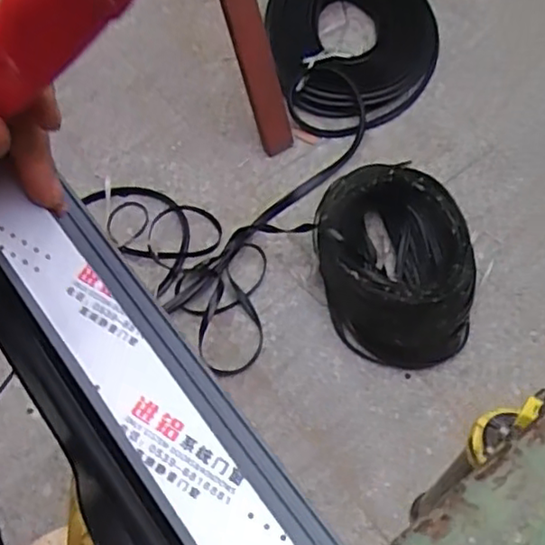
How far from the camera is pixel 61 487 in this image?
1328 millimetres

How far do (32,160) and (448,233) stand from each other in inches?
50.43

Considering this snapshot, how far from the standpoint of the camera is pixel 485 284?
1485mm

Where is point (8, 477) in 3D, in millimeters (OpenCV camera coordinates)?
(-552, 430, 1337)

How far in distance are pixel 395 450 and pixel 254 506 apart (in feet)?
3.98

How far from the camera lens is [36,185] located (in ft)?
0.87

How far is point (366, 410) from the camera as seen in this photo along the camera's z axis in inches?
55.45

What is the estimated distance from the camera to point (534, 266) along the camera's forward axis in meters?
1.54

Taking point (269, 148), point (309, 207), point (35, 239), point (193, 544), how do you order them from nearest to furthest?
point (193, 544) → point (35, 239) → point (309, 207) → point (269, 148)

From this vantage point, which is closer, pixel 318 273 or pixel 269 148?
pixel 318 273

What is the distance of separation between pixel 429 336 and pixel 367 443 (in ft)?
0.86

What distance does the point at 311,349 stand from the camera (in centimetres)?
146.0

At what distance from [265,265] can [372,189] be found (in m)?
0.31

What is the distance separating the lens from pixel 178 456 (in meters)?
0.22

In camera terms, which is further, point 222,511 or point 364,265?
point 364,265

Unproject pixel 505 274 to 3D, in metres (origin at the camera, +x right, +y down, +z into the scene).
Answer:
(0.540, 0.006, 1.520)

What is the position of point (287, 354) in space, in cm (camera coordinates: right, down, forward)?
(3.3, 18.3, 145.6)

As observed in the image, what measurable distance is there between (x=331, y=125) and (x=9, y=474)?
44.67 inches

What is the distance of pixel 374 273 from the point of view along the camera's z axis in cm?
138.5

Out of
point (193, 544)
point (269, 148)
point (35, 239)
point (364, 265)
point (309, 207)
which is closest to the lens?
point (193, 544)

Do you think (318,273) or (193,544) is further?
(318,273)

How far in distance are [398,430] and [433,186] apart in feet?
1.82

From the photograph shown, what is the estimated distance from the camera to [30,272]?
25.6 cm
